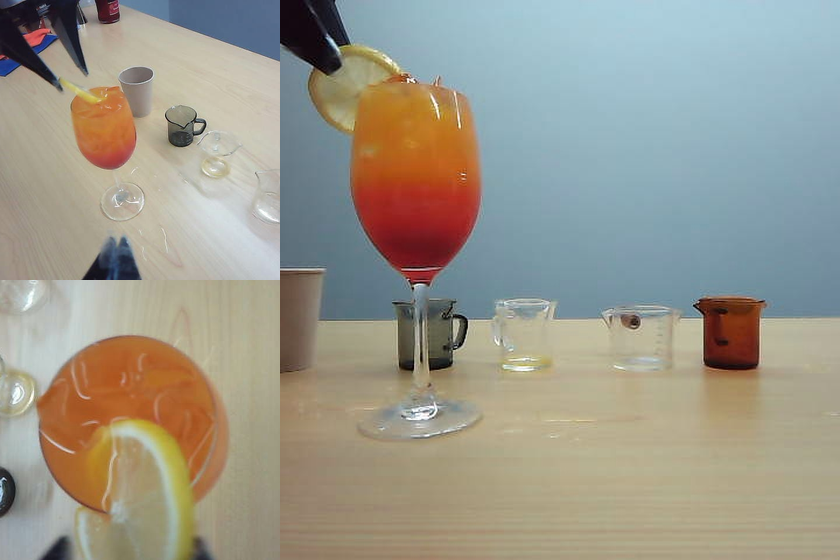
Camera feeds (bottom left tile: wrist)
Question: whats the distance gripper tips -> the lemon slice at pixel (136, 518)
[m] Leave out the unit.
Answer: 0.020

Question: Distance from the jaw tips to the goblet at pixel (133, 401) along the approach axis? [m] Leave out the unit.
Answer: 0.041

